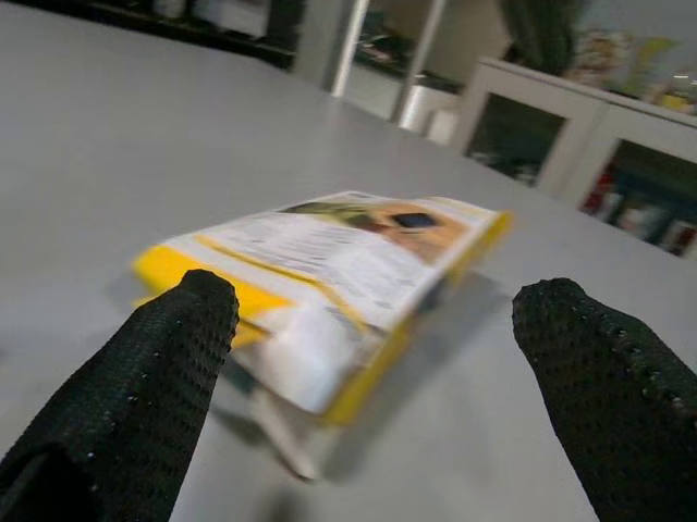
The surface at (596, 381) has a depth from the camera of 8 cm.
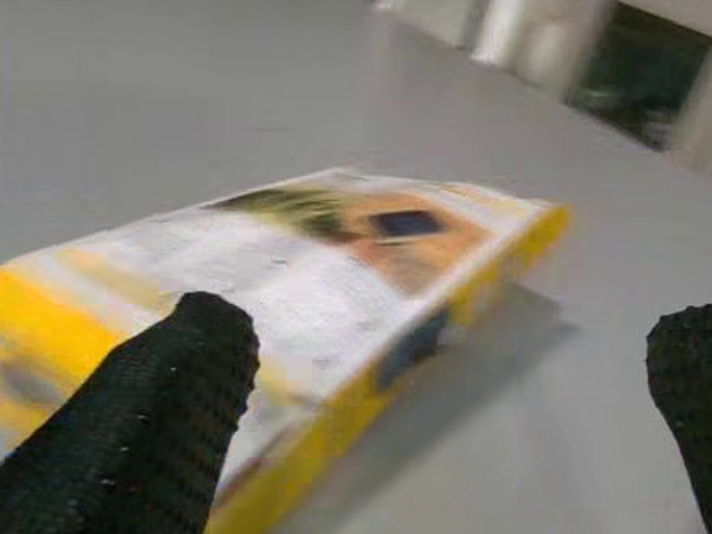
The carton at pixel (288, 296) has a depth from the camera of 18 cm.
